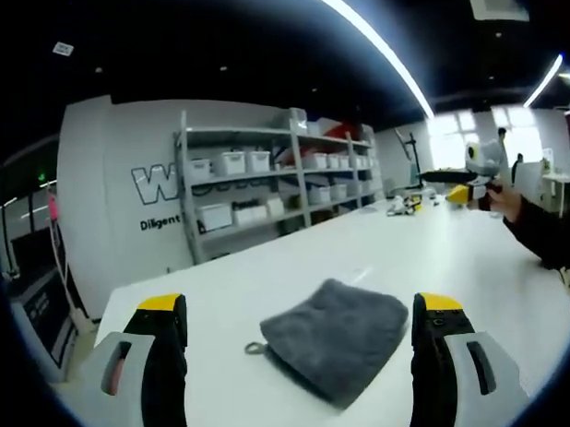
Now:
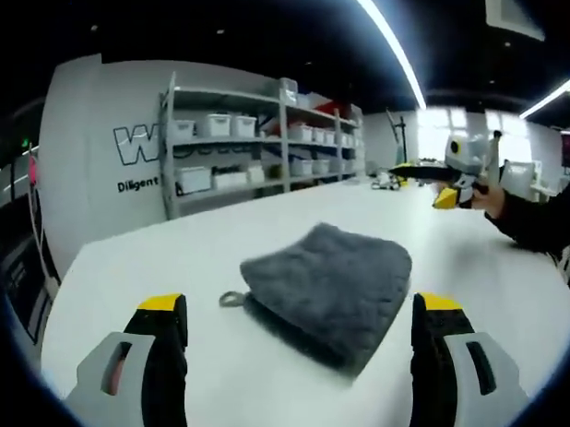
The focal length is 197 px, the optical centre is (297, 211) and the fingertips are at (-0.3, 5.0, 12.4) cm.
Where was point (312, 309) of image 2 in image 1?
[312, 361]
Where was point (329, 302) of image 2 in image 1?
[326, 356]
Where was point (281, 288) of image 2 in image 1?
[290, 343]
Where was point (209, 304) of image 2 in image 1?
[236, 352]
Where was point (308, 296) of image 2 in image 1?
[310, 350]
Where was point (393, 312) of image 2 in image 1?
[382, 361]
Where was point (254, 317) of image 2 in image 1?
[272, 364]
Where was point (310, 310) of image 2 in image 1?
[310, 362]
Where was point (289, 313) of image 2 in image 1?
[295, 363]
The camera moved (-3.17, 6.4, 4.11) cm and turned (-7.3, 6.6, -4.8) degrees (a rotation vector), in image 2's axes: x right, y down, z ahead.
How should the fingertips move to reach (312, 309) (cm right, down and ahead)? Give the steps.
In image 1: (312, 361)
Lens distortion: large, but it has little effect on this depth
Corrected for the turn = (312, 361) rotated by (7.3, -6.6, 4.8) degrees = (278, 325)
Shift in x = 278 - 312 = -34 px
Pixels from centre = 278 - 297 = -19 px
Depth = (focal length * move right - pixels from centre * move ahead) / shift = (197 * (-3.17) - (-19) * 4.11) / (-34) = (-624.49 - (-78.09)) / (-34) = -546.4 / (-34) = 16.1 cm
Right of the camera: about 1.4 cm
Down from the camera: about 8.8 cm
Offset = (right, down, depth) - fingertips = (1.4, 8.8, 16.1) - (-0.3, 5.0, 12.4) = (1.7, 3.8, 3.7) cm
Is that point where the fingertips would close? no
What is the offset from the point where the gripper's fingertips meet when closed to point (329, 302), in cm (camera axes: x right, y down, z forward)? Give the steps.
In image 1: (326, 356)
Lens distortion: large, but it has little effect on this depth
Corrected for the turn = (326, 356) rotated by (7.3, -6.6, 4.8) degrees = (292, 320)
Shift in x = 292 - 329 = -37 px
Pixels from centre = 292 - 297 = -5 px
Depth = (focal length * move right - pixels from centre * move ahead) / shift = (197 * (-3.17) - (-5) * 4.11) / (-37) = (-624.49 - (-20.55)) / (-37) = -603.94 / (-37) = 16.3 cm
Right of the camera: about 3.0 cm
Down from the camera: about 8.3 cm
Offset = (right, down, depth) - fingertips = (3.0, 8.3, 16.3) - (-0.3, 5.0, 12.4) = (3.3, 3.3, 3.9) cm
Is that point where the fingertips would close? no
